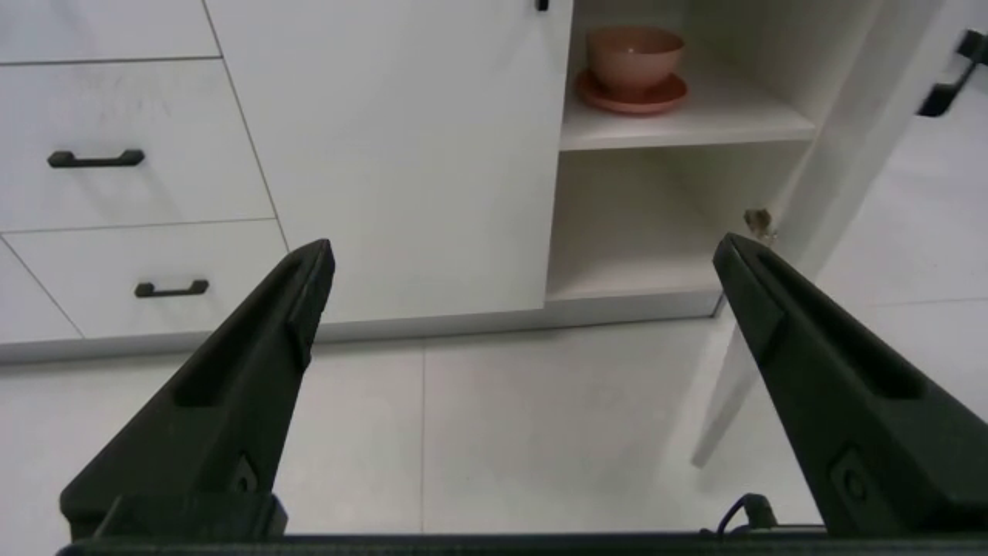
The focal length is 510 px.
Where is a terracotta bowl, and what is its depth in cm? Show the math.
Pixel: (639, 67)
Edge pixels: (588, 63), (678, 63)
Apparent span = 678 - 588 = 90 px
Physical span ≈ 12.8 cm
Distance from the camera = focal length · physical span / apparent span = 510 · 12.8 / 90 = 72.5 cm
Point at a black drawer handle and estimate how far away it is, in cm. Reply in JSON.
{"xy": [64, 159], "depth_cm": 59.8}
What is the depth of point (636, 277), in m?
0.894
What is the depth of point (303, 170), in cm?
64.0
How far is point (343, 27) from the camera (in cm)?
53.3
